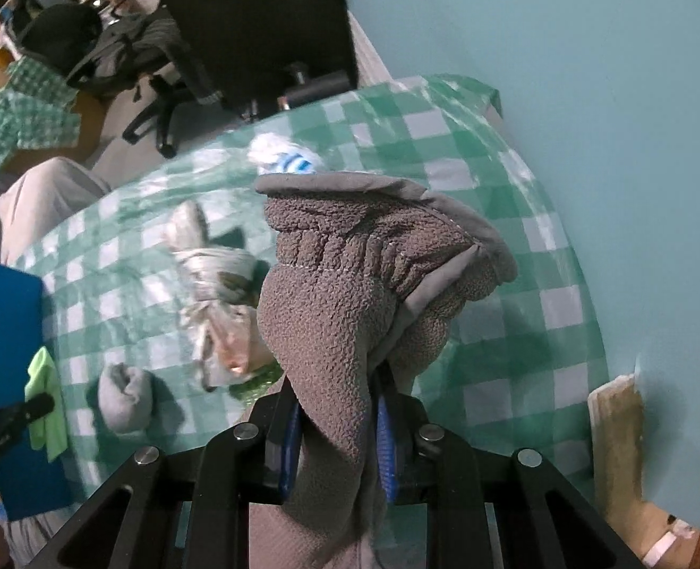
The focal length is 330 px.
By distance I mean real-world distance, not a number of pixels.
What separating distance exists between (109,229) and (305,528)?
0.353m

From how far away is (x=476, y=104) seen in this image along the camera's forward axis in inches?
10.12

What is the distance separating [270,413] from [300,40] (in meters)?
1.079

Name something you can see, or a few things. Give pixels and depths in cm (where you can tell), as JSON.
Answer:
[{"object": "teal wall", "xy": [618, 78]}, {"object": "grey fleece glove", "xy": [347, 285], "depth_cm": 9.7}]

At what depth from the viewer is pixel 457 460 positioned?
0.213ft

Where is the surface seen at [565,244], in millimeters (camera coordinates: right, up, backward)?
(173, 33, -219)

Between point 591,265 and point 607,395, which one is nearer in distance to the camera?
point 607,395

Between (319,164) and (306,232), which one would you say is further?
(319,164)

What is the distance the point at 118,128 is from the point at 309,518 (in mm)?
2014

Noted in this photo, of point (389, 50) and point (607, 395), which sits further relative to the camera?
point (389, 50)

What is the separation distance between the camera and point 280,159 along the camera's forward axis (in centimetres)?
22.1

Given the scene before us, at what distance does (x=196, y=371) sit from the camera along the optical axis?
0.204 metres

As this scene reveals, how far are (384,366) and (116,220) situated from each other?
0.339 m

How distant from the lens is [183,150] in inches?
46.77

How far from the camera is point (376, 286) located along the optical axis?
99 mm

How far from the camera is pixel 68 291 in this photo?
283 millimetres

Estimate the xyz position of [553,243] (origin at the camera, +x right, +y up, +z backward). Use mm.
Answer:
(161, 33, -222)

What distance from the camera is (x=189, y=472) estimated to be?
6.3 cm
